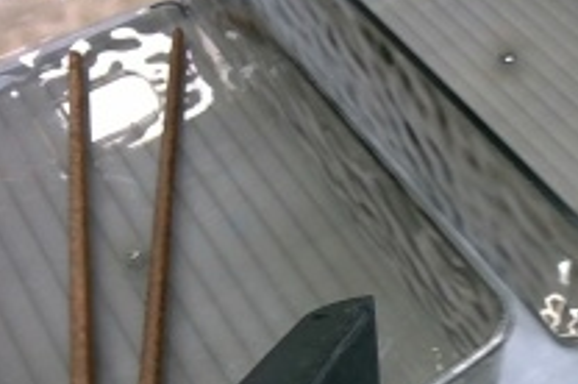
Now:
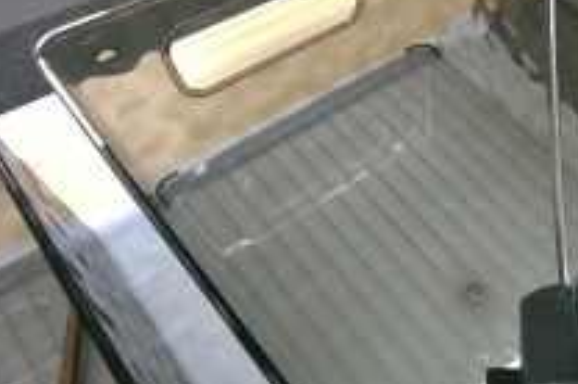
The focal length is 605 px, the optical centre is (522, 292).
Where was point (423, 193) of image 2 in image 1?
out of view
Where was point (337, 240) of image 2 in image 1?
[392, 21]
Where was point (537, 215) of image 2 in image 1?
[563, 9]
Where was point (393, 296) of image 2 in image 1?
[439, 61]
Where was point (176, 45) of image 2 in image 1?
out of view
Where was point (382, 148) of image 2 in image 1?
out of view
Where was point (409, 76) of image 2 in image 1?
out of view
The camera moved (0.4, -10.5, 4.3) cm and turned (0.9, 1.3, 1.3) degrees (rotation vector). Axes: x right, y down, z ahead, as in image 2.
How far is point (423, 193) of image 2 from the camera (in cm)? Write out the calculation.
Same point in image 1: out of view, so can't triangulate
Depth: about 26.5 cm
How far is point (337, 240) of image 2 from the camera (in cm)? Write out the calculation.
Same point in image 1: (392, 21)
Lens distortion: small
With the camera's turn undone = (392, 21) rotated by (-0.9, -1.3, -1.3) degrees = (372, 34)
Shift in y = 34 - 240 = -206 px
Pixels from centre = 34 - 292 = -258 px
Depth = (focal length * move down - pixels from centre * move ahead) / shift = (605 * (-10.5) - (-258) * 4.3) / (-206) = (-6352.5 - (-1109.4)) / (-206) = -5243.1 / (-206) = 25.5 cm
